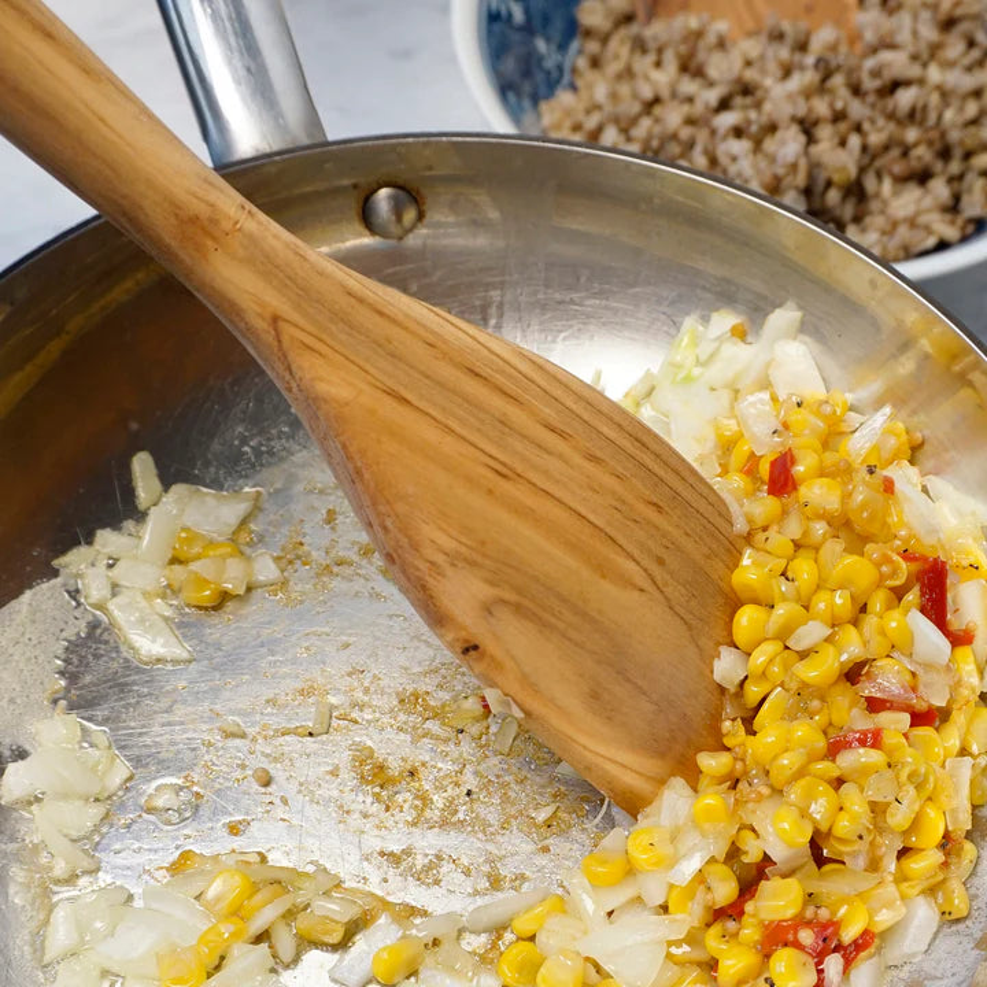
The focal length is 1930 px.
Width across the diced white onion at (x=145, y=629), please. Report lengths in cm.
0.8

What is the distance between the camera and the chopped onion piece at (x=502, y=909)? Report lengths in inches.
12.6

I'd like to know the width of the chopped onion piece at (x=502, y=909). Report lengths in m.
0.004

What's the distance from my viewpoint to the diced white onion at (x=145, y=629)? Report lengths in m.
0.350

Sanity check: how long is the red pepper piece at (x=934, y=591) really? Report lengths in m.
0.013

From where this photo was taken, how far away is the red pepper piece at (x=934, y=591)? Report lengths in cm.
32.8

